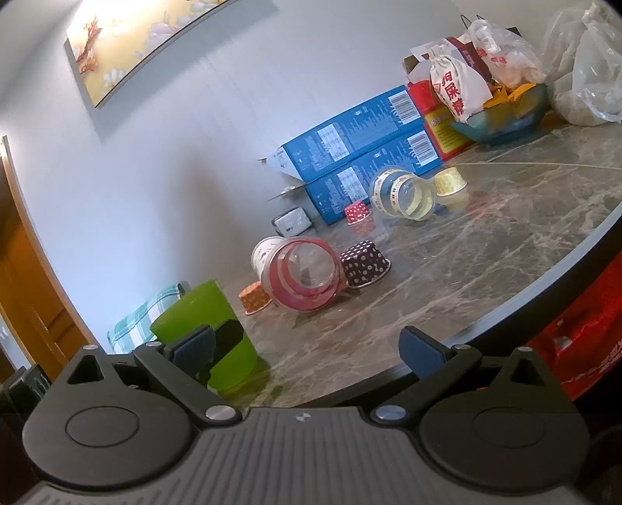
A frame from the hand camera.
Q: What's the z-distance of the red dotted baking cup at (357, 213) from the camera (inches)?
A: About 20.4 inches.
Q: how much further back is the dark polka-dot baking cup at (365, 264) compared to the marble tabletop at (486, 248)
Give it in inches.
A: Close to 2.7 inches.
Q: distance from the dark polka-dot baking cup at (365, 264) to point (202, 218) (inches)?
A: Roughly 30.3 inches.
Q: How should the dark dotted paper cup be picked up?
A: Grip it lightly by its sides so the thin paper doesn't crush.
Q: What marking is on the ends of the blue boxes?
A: White barcode labels
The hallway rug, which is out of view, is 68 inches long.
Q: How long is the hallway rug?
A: The hallway rug is 68 inches long.
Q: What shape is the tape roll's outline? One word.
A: Round
